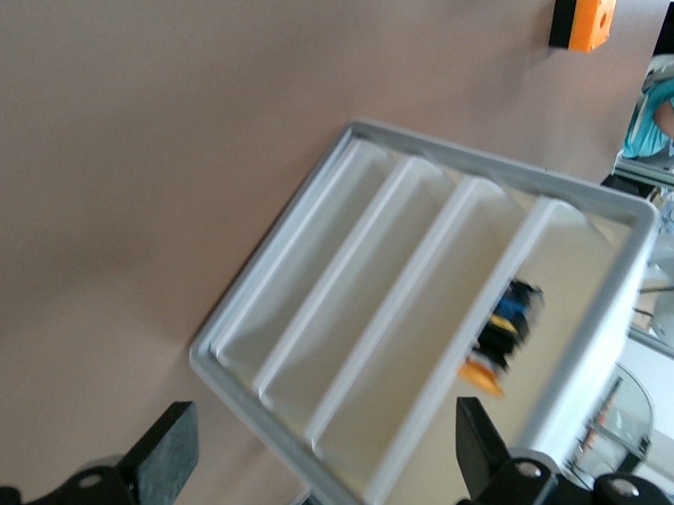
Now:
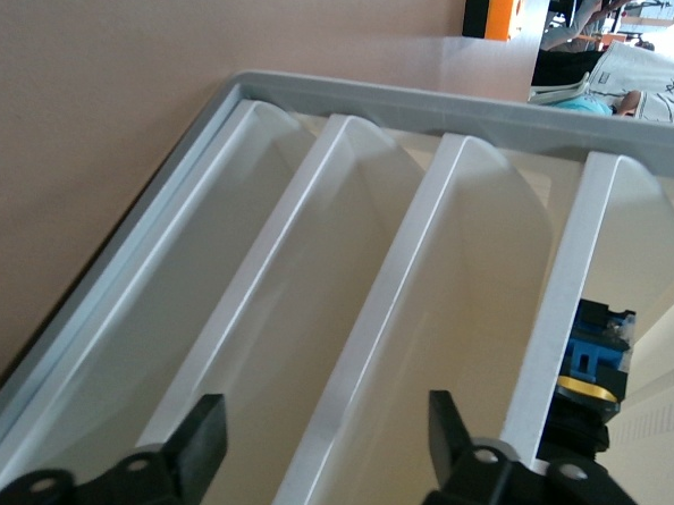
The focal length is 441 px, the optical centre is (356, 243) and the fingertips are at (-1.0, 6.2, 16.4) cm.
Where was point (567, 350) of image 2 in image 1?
[500, 302]
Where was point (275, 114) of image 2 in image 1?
[372, 147]
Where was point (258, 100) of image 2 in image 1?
[362, 137]
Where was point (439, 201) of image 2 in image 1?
[455, 216]
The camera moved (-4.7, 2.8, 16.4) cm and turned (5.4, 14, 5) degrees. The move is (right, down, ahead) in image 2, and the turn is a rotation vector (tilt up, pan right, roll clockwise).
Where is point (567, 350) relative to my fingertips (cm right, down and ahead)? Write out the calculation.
In image 1: (500, 302)
Lens distortion: small
Corrected for the turn = (500, 302) rotated by (-5.4, -14, -5) degrees = (395, 333)
Disparity in x = 395 - 567 = -172 px
Pixels from centre = 395 - 356 = 39 px
Depth = (focal length × move right - pixels from centre × move ahead) / disparity = (441 × (-4.7) - 39 × 16.4) / (-172) = (-2072.7 - 639.6) / (-172) = -2712.3 / (-172) = 15.8 cm
Right of the camera = (x - centre x) × depth / focal length = (567 - 356) × 15.8 / 441 = 7.6 cm
Down from the camera = (y - centre y) × depth / focal length = (350 - 243) × 15.8 / 441 = 3.8 cm
From the fingertips = (right, down, depth) - fingertips = (7.6, 3.8, 15.8) - (-1.0, 6.2, 16.4) = (8.6, -2.4, -0.6) cm
Between the fingers? no
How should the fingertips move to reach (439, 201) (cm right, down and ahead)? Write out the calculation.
In image 1: (455, 216)
Lens distortion: small
Corrected for the turn = (455, 216) rotated by (-5.4, -14, -5) degrees = (345, 254)
Disparity in x = 345 - 439 = -94 px
Pixels from centre = 345 - 356 = -11 px
Depth = (focal length × move right - pixels from centre × move ahead) / disparity = (441 × (-4.7) - (-11) × 16.4) / (-94) = (-2072.7 - (-180.4)) / (-94) = -1892.3 / (-94) = 20.1 cm
Right of the camera = (x - centre x) × depth / focal length = (439 - 356) × 20.1 / 441 = 3.8 cm
Down from the camera = (y - centre y) × depth / focal length = (201 - 243) × 20.1 / 441 = -1.9 cm
From the fingertips = (right, down, depth) - fingertips = (3.8, -1.9, 20.1) - (-1.0, 6.2, 16.4) = (4.8, -8.1, 3.7) cm
Between the fingers? no
